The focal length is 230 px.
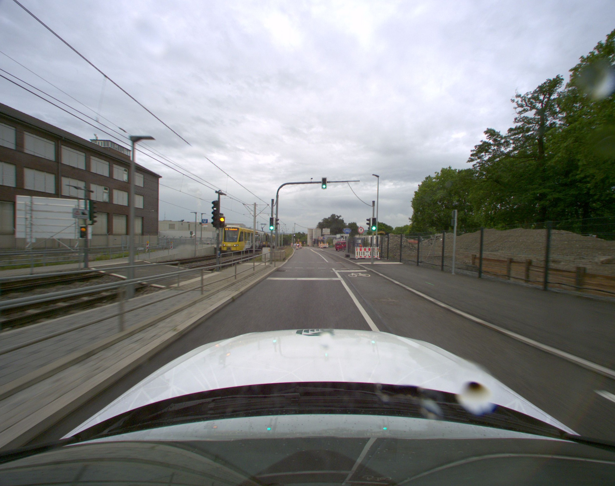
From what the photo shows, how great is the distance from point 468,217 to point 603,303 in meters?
76.1

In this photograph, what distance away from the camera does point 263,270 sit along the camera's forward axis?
1137cm

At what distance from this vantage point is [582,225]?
97.3 feet

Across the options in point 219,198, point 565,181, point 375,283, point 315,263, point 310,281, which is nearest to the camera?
point 375,283

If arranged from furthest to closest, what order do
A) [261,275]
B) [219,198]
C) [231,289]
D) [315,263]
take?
1. [315,263]
2. [219,198]
3. [261,275]
4. [231,289]

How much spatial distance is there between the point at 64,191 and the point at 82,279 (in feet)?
116

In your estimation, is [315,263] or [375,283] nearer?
[375,283]

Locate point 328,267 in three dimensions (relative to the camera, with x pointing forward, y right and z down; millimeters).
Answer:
(14216, 1045, 1576)

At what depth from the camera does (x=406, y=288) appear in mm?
7379

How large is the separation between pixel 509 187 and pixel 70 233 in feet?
162

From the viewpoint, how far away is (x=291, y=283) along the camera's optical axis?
8409 millimetres

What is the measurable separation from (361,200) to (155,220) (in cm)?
5215

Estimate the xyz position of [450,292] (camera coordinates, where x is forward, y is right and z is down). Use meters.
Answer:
(6.46, 3.90, 1.42)

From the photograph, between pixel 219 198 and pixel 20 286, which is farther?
pixel 219 198

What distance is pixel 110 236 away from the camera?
40.2 m

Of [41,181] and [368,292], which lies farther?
[41,181]

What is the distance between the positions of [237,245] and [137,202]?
106 ft

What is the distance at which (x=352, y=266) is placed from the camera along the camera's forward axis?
14.6 meters

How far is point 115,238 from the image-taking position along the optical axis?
4182 cm

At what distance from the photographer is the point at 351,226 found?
21.4m

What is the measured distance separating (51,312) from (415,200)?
81.6 metres

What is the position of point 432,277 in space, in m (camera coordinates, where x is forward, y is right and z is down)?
(9.62, 5.06, 1.46)

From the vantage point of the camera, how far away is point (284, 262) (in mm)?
17426
